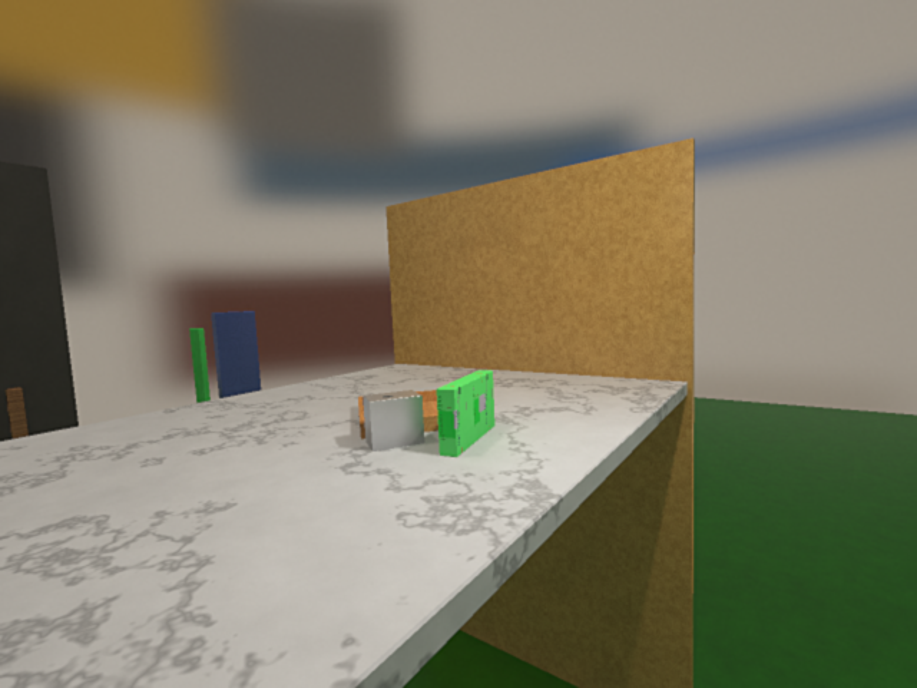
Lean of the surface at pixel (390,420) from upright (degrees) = 0 deg
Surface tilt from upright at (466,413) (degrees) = 0 deg
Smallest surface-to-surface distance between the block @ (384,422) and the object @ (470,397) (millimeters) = 44 mm
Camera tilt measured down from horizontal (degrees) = 5 deg
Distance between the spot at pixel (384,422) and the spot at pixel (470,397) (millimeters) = 122 mm
